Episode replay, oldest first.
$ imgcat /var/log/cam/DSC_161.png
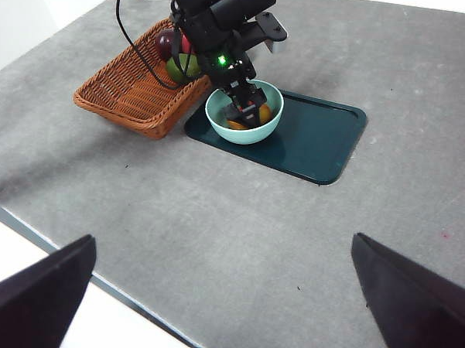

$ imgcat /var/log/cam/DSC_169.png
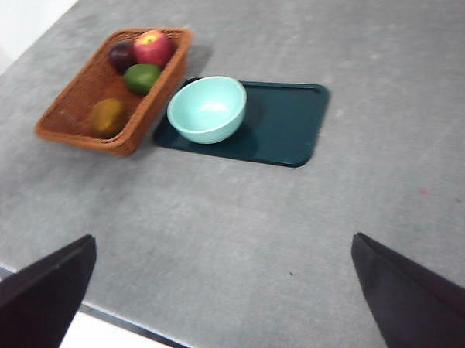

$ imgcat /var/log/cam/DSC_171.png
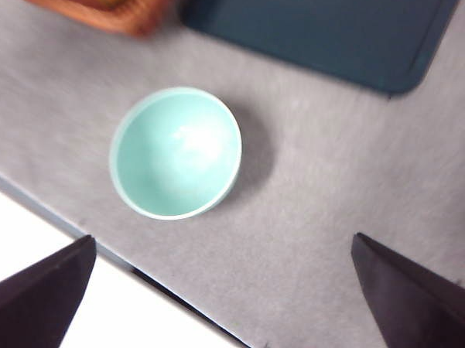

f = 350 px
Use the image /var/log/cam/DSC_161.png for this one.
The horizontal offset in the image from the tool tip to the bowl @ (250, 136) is 3.9cm right.
